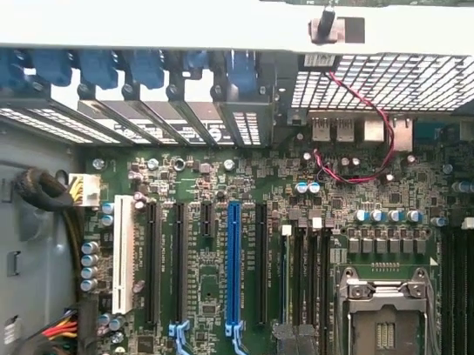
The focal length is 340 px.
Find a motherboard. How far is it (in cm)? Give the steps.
Location: (215, 247)
Edges: (82, 276), (444, 247)
Size in the image = √((444 − 82)² + (276 − 247)²) = 363 px
Actual size ≈ 27.5 cm
Distance = focal length × actual size ÷ size in the image = 340 × 27.5 ÷ 363 = 25.8 cm
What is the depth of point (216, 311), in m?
0.261
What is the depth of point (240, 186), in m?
0.265
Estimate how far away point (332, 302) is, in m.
0.263
